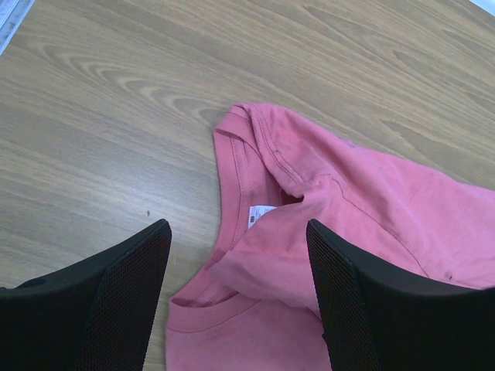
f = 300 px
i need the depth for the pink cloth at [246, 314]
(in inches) The pink cloth sits about 10.6 in away.
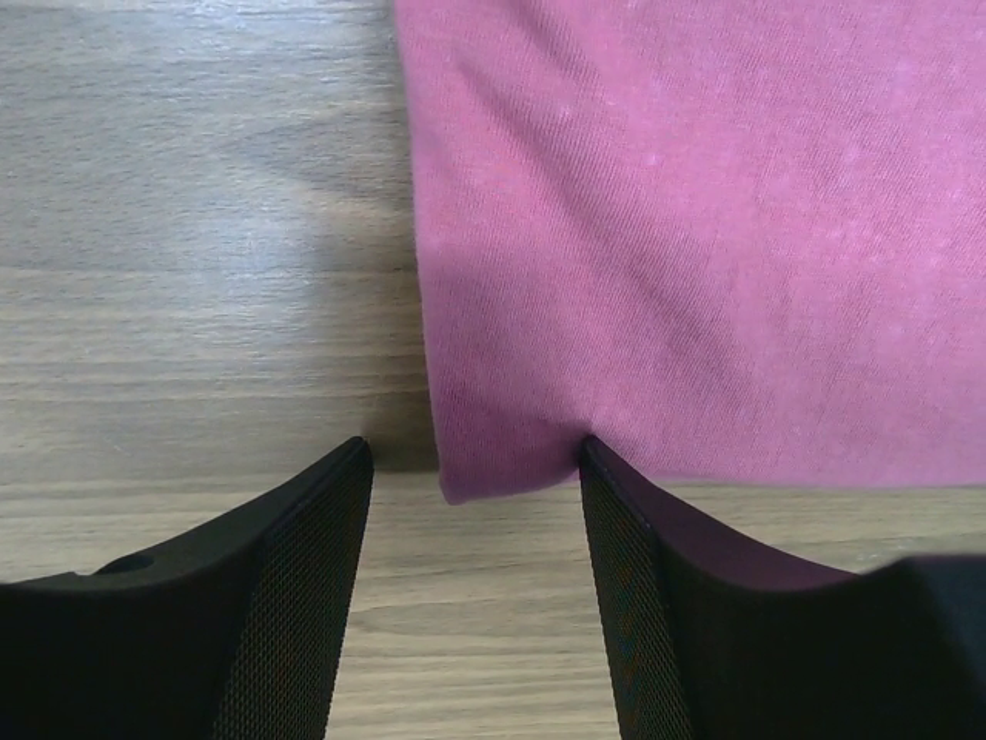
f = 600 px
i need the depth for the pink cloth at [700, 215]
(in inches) The pink cloth sits about 4.7 in away.
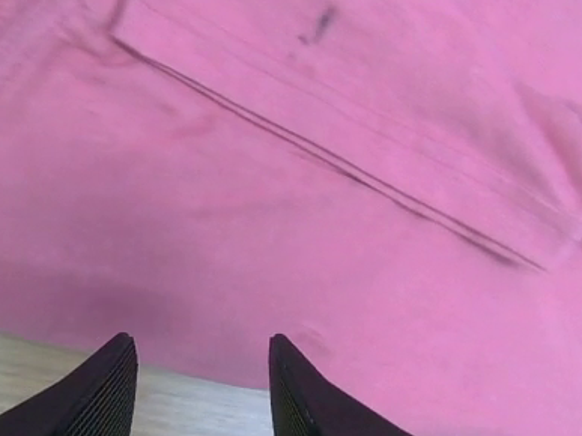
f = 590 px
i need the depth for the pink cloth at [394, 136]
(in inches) The pink cloth sits about 8.8 in away.
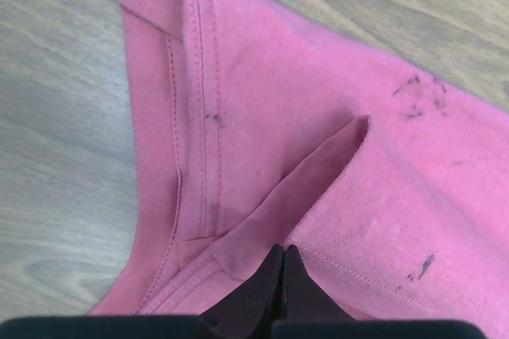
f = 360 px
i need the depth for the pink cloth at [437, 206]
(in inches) The pink cloth sits about 7.3 in away.
